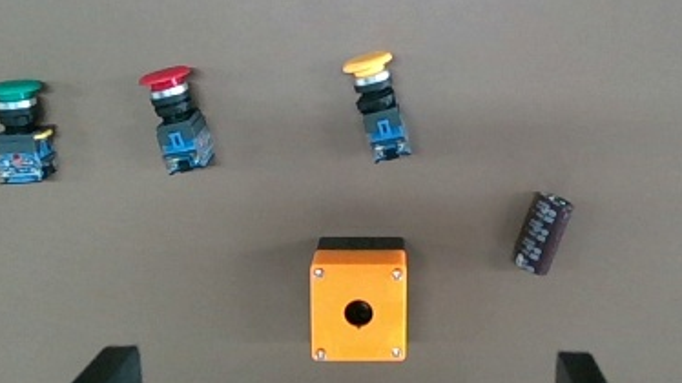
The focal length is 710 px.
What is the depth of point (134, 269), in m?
0.59
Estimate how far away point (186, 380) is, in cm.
60.7
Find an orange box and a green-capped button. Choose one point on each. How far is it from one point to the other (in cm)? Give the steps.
Orange box: at (358, 278), depth ≈ 53.0 cm
Green-capped button: at (19, 90), depth ≈ 53.9 cm
Offset in the image plane ≈ 29.7 cm
Depth offset = 53.9 - 53.0 = 0.9 cm
Distance = sqrt(offset in the image plane^2 + depth offset^2) = sqrt(29.7^2 + 0.9^2) = 29.7 cm
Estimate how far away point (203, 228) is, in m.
0.58
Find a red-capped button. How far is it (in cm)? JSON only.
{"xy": [161, 81], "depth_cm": 52.9}
